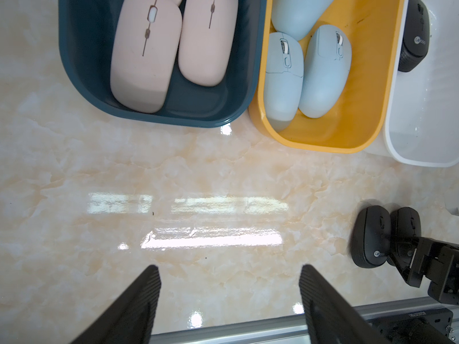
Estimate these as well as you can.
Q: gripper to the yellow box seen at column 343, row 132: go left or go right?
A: right
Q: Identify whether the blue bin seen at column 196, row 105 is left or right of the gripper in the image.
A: left
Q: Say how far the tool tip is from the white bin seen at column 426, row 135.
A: around 402 millimeters
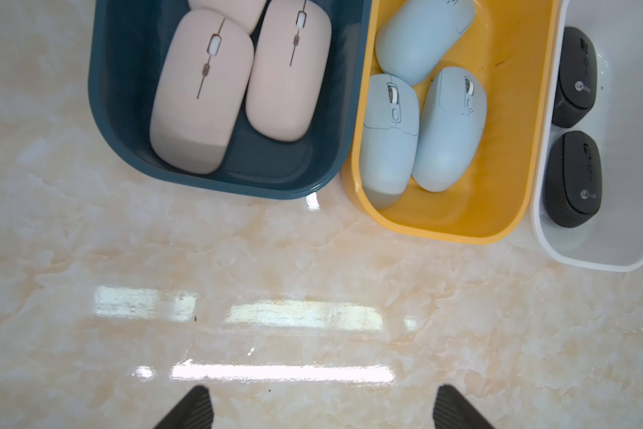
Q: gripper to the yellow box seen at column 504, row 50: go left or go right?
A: right
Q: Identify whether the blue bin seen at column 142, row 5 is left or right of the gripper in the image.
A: left
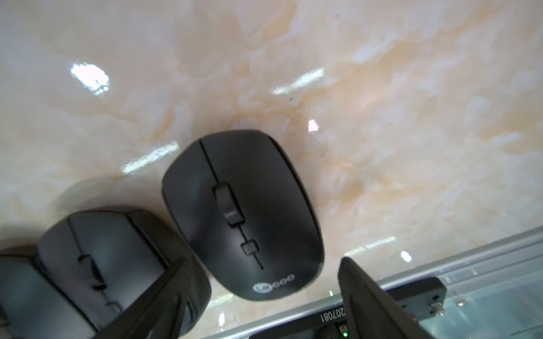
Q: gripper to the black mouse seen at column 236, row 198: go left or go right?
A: left
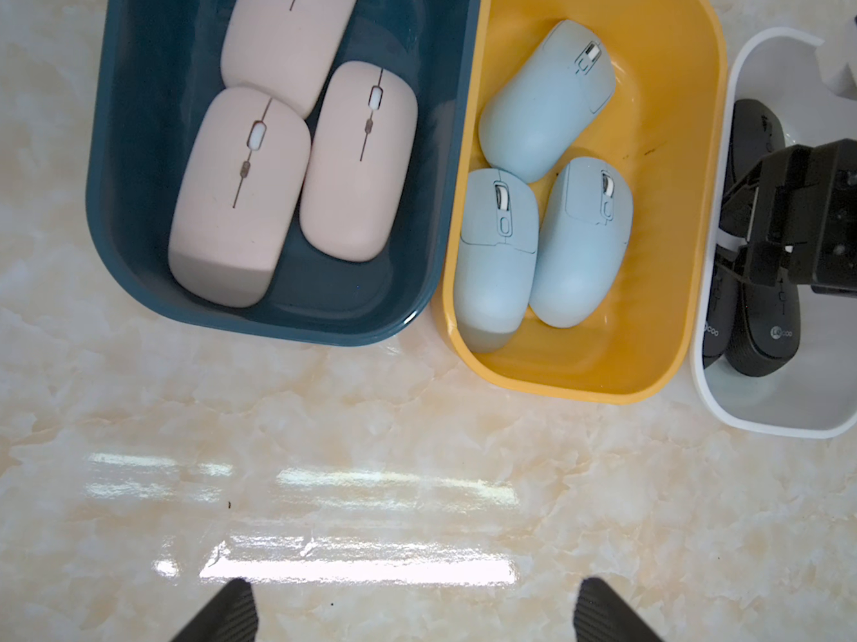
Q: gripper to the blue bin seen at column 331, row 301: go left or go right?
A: left
